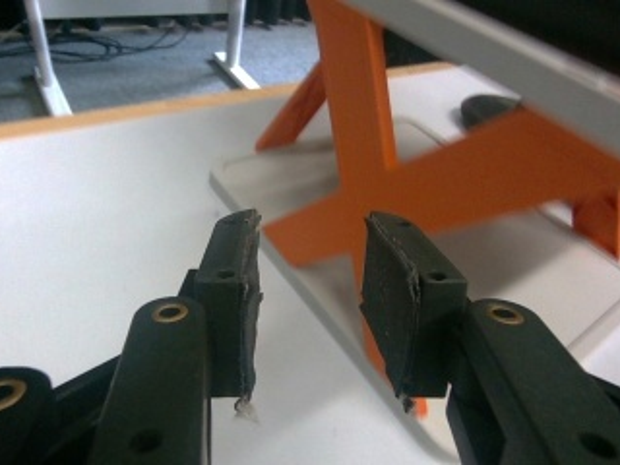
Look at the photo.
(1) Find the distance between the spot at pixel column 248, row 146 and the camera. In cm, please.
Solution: 36.7
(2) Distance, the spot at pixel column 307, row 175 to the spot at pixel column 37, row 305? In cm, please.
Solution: 20.8
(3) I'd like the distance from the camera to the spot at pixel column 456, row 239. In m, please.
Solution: 0.324
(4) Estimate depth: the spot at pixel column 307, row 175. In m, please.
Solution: 0.338
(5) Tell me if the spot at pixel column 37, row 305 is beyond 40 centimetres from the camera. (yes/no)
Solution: no
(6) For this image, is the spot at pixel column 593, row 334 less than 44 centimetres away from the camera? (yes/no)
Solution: yes
